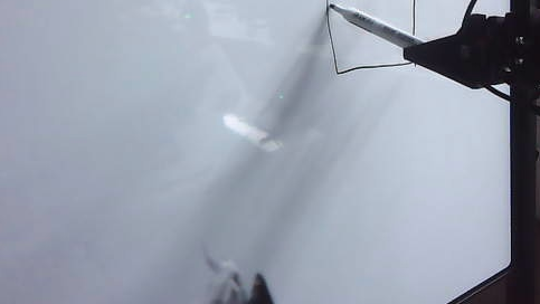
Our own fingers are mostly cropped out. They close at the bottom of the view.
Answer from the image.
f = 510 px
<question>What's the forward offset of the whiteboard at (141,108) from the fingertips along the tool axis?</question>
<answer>12.5 inches</answer>
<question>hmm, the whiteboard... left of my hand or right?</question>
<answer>left</answer>
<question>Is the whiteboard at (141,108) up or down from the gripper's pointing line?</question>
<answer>down</answer>
